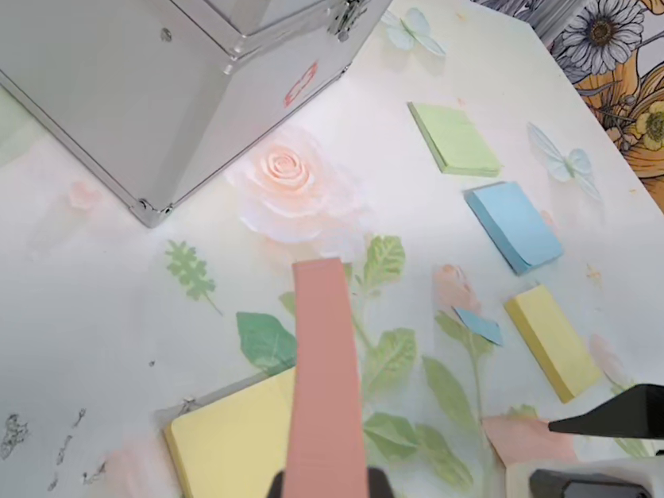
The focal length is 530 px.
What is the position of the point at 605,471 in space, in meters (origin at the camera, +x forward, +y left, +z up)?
(0.199, -0.099, -0.074)

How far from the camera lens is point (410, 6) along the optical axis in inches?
25.01

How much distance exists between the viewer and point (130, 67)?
0.238 m

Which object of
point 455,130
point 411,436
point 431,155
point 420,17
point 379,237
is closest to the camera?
point 411,436

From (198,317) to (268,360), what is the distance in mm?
43

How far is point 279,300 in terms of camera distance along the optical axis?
0.314 metres

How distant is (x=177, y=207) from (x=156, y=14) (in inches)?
4.56

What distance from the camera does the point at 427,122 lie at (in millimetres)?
499

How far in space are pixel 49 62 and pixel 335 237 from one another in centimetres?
19.4

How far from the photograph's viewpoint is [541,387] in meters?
0.395

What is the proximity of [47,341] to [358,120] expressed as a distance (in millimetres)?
296

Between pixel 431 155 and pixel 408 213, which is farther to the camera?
pixel 431 155

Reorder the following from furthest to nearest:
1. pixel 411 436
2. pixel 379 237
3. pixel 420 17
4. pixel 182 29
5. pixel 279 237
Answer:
1. pixel 420 17
2. pixel 379 237
3. pixel 279 237
4. pixel 411 436
5. pixel 182 29

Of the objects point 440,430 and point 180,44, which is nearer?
point 180,44

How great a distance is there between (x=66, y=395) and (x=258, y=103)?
163 millimetres

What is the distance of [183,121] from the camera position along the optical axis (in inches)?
9.44

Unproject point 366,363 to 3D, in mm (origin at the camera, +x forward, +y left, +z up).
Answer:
(324, -20, -62)

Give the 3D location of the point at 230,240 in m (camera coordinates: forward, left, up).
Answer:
(0.318, 0.060, 0.006)

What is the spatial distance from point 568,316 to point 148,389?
35.4 centimetres

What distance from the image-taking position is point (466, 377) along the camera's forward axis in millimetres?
361

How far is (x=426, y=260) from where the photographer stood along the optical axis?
0.402 meters

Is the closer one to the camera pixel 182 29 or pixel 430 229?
pixel 182 29

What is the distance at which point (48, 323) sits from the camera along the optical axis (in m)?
0.243
